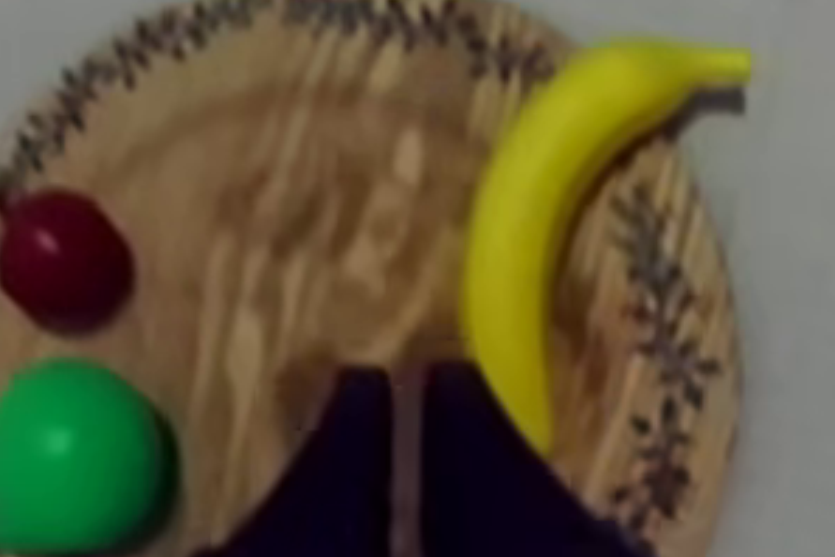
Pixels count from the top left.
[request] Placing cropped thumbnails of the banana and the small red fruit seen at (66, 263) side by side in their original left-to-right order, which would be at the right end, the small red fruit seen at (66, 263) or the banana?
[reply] the banana
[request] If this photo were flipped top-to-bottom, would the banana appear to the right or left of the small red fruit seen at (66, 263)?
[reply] right
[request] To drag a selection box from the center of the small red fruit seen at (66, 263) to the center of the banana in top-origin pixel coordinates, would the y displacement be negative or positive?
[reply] negative
